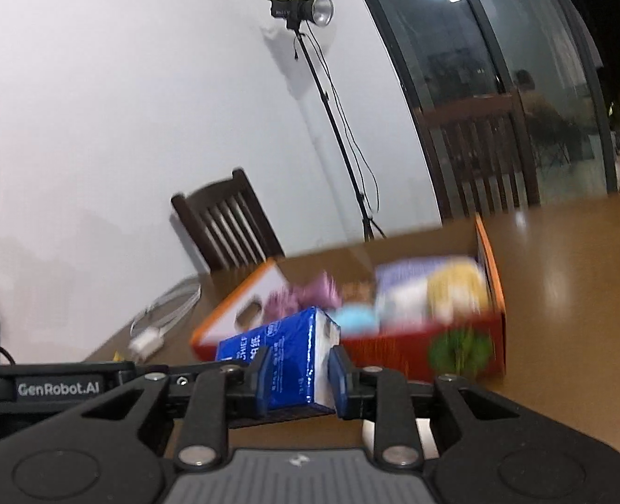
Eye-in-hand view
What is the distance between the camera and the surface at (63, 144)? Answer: about 26.6 inches
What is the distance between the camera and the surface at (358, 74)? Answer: about 68.5 inches
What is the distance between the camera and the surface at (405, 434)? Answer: about 2.4 inches
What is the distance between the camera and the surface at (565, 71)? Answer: about 53.9 inches
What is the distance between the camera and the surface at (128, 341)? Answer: about 25.4 inches
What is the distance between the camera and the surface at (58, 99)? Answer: about 26.1 inches
